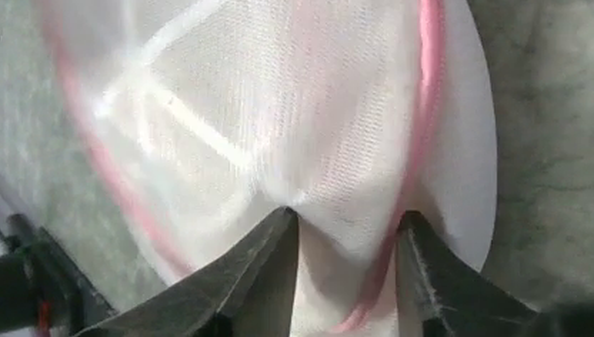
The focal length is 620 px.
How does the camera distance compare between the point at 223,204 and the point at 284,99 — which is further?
the point at 223,204

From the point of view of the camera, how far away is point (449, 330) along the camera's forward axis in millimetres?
73

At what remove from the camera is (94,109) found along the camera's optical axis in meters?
0.19

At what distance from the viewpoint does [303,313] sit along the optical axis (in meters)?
0.15

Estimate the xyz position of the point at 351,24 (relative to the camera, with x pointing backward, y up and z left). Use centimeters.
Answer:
(-12.9, 3.0, -1.2)

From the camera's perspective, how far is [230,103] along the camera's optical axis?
154 mm

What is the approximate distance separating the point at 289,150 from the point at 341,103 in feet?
0.06

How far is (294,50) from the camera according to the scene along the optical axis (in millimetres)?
139

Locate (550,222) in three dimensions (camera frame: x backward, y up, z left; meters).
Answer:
(-0.130, -0.012, -0.055)

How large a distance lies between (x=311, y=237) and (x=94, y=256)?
0.32m

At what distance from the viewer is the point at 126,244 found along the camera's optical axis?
372mm

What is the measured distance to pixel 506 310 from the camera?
82 millimetres

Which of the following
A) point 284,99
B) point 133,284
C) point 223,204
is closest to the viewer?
point 284,99

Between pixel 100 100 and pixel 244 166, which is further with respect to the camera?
pixel 100 100

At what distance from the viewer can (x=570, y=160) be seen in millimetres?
123

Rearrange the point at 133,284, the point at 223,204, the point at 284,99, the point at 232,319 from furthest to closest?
the point at 133,284 > the point at 223,204 > the point at 284,99 > the point at 232,319

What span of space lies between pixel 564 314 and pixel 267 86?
0.12 metres

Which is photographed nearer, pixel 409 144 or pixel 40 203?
pixel 409 144

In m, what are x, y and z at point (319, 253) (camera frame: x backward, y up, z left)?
(-0.145, -0.020, -0.005)

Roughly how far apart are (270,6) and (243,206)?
50 mm

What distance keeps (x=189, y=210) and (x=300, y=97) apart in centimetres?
5.2

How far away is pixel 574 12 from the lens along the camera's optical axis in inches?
4.64

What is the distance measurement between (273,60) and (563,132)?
0.07 m
